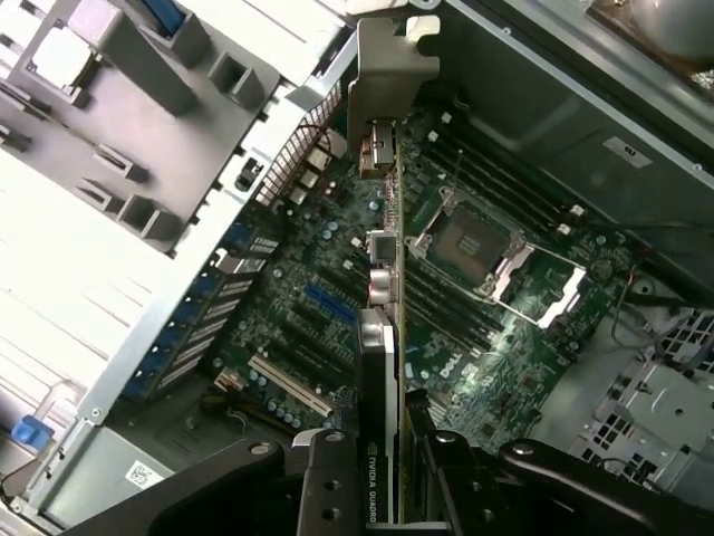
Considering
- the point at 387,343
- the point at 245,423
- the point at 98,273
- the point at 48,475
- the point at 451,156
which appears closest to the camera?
the point at 387,343

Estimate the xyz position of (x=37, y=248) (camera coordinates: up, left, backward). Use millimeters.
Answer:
(25, 319, -435)

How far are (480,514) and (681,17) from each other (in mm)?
508

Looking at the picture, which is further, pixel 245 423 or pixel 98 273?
pixel 98 273

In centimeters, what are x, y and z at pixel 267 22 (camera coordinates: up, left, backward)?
(24.4, 8.7, -42.5)

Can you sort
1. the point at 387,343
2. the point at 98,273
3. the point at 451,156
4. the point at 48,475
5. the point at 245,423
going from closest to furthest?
1. the point at 387,343
2. the point at 48,475
3. the point at 245,423
4. the point at 451,156
5. the point at 98,273

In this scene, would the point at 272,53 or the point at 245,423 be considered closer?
the point at 245,423

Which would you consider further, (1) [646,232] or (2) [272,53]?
(2) [272,53]

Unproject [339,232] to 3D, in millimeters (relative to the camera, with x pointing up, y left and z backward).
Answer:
(38, 15, -406)

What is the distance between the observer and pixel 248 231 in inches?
11.73

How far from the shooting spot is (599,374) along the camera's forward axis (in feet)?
1.369

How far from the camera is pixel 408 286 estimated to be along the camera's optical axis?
40.6cm

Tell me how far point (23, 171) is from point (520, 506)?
0.520 metres

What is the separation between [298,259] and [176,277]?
160mm

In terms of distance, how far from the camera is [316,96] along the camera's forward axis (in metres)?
0.269

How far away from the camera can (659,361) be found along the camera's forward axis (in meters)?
0.390

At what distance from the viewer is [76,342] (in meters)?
0.434

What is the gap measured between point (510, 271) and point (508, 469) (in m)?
0.320

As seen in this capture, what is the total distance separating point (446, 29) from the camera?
0.286 meters

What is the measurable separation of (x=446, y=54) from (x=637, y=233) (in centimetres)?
23.8

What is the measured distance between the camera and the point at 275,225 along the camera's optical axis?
0.360 m

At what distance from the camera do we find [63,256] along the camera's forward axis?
1.424ft

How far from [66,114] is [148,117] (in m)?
0.080
